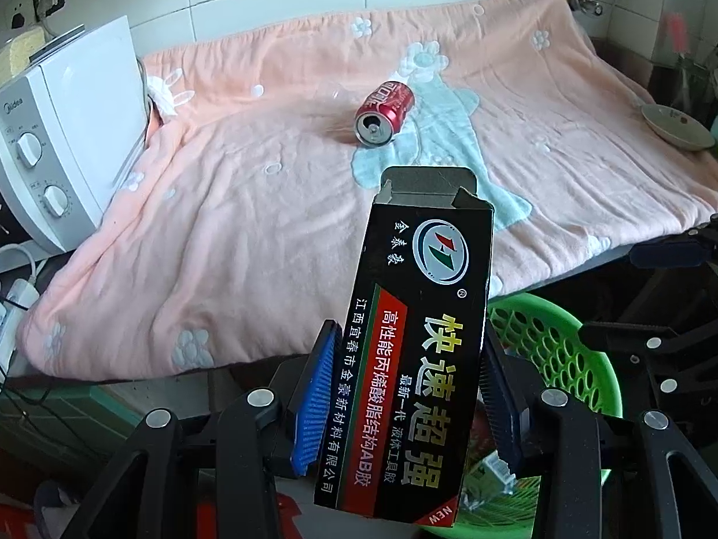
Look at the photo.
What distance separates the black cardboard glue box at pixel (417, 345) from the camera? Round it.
10 centimetres

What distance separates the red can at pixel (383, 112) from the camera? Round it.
44 centimetres

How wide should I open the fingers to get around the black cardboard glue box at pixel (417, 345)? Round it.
4 centimetres

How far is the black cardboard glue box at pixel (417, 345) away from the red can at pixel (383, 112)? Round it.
39 centimetres

